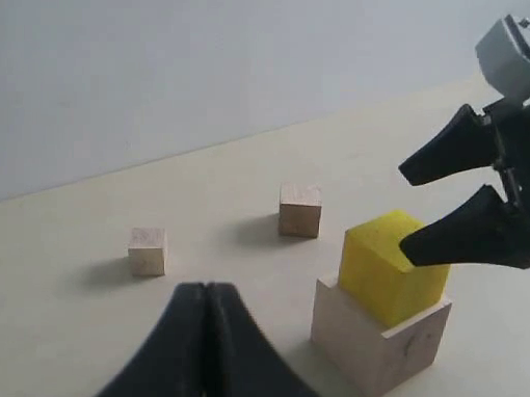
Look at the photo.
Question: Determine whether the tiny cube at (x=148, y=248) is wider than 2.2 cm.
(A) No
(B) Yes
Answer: B

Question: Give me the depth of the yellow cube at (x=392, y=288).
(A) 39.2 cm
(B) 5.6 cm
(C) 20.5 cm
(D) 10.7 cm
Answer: A

